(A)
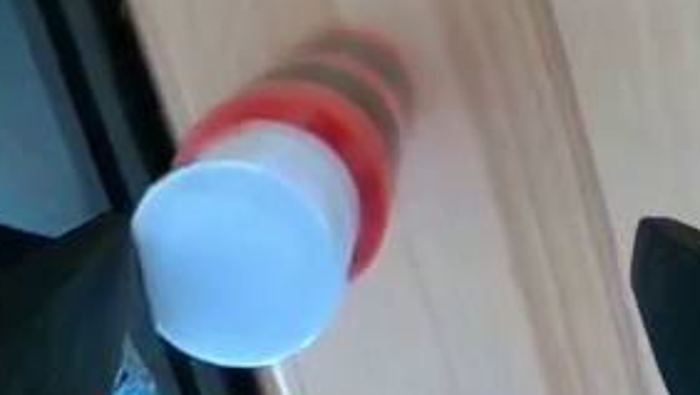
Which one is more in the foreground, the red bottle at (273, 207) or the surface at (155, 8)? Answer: The red bottle at (273, 207)
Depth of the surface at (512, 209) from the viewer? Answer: Around 7.6 inches
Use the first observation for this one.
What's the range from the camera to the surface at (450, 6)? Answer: Around 7.1 inches
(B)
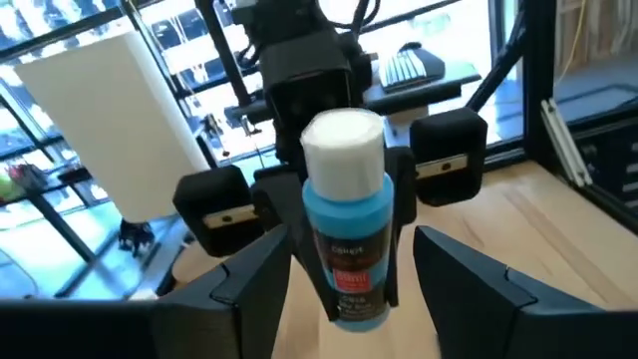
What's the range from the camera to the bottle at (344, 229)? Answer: Around 4.3 inches
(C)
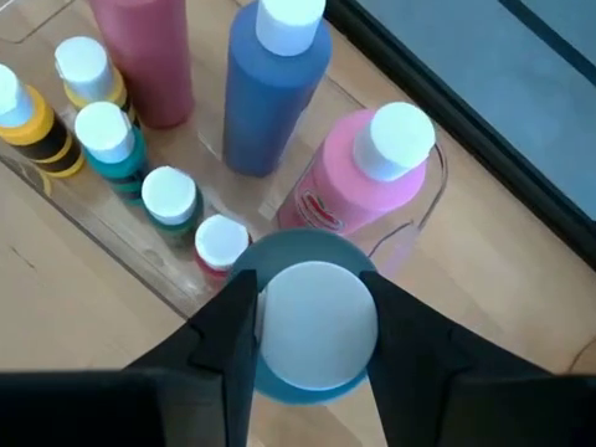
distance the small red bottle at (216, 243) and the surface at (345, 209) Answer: Around 2.6 inches
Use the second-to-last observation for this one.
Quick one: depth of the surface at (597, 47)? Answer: Around 111.0 inches
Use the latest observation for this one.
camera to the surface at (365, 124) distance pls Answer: Around 6.6 inches
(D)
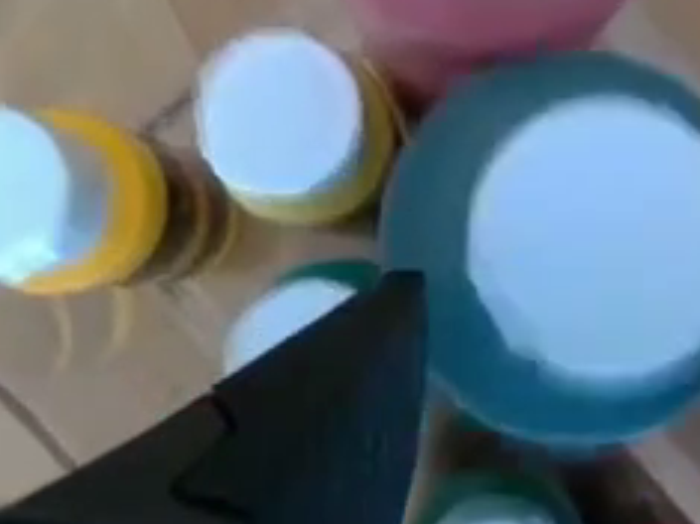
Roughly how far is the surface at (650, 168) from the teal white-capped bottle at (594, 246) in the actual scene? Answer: Around 0.4 inches
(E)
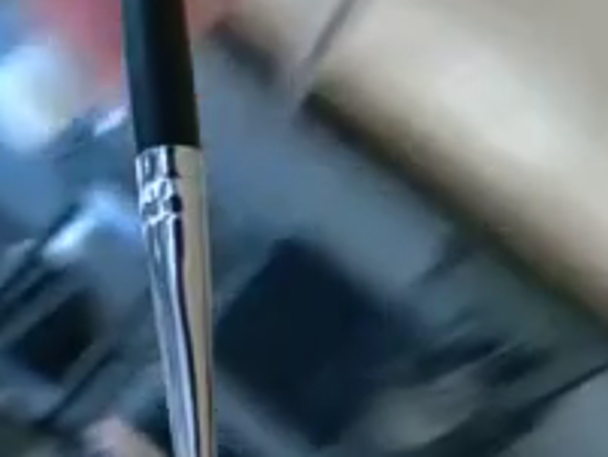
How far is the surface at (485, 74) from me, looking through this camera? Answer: Around 17.2 inches
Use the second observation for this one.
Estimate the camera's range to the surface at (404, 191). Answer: Around 7.4 inches
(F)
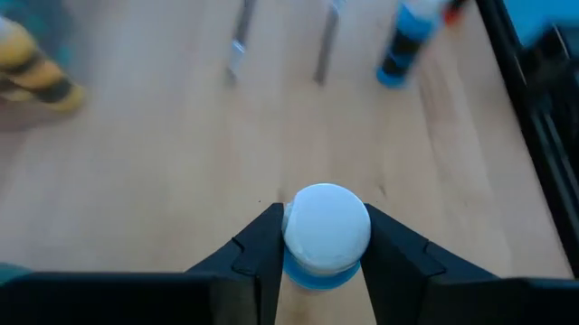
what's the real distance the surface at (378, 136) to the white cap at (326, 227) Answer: Around 8.1 inches
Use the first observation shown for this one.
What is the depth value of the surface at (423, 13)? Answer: Around 7.2 inches
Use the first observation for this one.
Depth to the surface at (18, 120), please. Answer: Around 43.6 inches
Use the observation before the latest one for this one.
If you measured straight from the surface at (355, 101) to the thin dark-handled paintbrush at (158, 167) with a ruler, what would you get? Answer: Around 16.2 inches
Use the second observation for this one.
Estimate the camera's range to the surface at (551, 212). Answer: Around 18.8 inches
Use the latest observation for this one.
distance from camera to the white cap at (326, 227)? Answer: Around 3.4 inches
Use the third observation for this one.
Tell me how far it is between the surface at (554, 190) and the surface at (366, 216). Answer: Around 9.6 inches
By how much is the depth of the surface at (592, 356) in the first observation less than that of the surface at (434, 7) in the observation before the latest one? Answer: 8.8 inches
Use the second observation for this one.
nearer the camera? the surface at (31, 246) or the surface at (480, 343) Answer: The surface at (480, 343)
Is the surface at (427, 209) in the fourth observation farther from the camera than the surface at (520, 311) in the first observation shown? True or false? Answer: False
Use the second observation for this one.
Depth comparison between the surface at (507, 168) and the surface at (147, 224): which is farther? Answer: The surface at (147, 224)
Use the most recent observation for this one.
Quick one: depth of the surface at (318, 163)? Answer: Around 10.3 inches
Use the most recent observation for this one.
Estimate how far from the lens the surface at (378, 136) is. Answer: Around 10.8 inches
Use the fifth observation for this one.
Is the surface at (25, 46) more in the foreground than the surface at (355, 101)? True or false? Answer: True
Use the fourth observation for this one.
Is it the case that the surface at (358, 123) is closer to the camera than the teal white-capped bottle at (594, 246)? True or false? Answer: False
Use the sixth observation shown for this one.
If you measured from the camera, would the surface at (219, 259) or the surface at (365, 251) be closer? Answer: The surface at (219, 259)
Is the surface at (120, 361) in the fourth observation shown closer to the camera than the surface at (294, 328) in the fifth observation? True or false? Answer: True
